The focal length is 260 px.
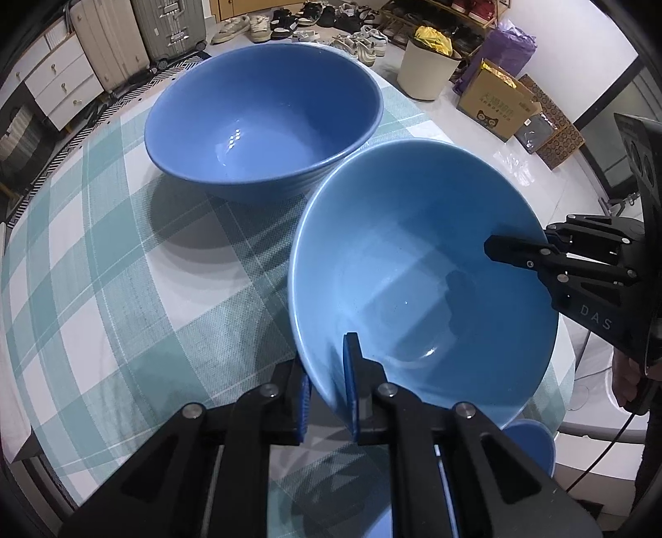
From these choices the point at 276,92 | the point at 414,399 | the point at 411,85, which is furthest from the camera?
the point at 411,85

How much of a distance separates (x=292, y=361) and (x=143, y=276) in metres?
0.169

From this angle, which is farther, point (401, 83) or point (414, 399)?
point (401, 83)

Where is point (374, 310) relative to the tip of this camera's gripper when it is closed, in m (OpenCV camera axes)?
(0.034, -0.009, 0.051)

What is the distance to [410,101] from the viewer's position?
0.263m

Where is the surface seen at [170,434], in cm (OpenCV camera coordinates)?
(-4.6, 4.7, 5.2)

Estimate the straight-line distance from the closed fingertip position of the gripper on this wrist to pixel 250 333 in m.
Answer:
0.076

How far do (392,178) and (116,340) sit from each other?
25.6cm

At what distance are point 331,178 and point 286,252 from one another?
9.5cm

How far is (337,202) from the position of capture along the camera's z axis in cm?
12.8

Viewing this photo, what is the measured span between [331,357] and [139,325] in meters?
0.168

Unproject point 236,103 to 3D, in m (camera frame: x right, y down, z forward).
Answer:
(-0.085, -0.158, 0.183)

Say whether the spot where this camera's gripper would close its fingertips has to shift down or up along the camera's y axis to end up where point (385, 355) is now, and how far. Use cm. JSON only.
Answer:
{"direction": "down", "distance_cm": 2.4}

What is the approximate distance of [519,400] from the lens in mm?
110

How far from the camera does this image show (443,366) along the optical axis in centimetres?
17.0

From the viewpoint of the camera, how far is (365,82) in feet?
0.494

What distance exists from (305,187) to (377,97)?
84 mm

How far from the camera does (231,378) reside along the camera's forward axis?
0.169 m

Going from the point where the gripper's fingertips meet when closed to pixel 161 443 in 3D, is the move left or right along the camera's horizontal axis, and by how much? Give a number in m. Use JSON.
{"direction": "left", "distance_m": 0.047}

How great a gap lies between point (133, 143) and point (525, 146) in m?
1.600

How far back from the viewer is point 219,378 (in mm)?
168

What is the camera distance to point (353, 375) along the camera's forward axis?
0.088m

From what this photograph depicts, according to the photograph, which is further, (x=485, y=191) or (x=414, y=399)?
(x=485, y=191)

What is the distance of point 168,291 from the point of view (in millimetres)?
177

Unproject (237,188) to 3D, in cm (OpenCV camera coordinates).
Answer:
(-4.8, -4.5, 12.2)

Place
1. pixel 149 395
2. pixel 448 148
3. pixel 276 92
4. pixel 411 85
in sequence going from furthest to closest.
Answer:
pixel 411 85 → pixel 276 92 → pixel 149 395 → pixel 448 148

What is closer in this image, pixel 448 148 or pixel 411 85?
pixel 448 148
